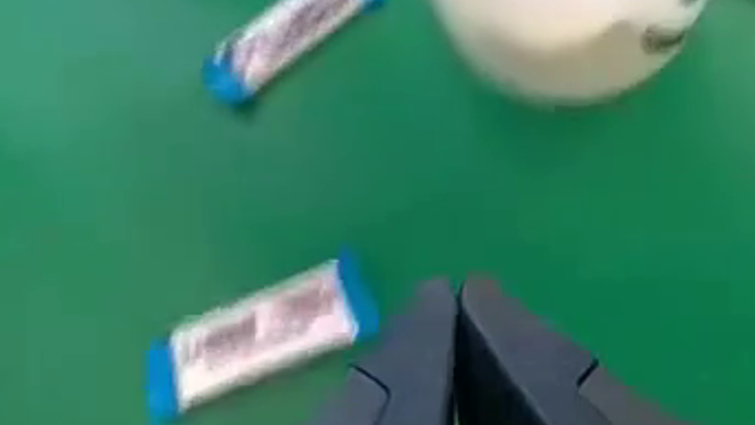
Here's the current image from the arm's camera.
the white-and-blue bar longest visible dimension = 9 cm
width of the white-and-blue bar = 3 cm
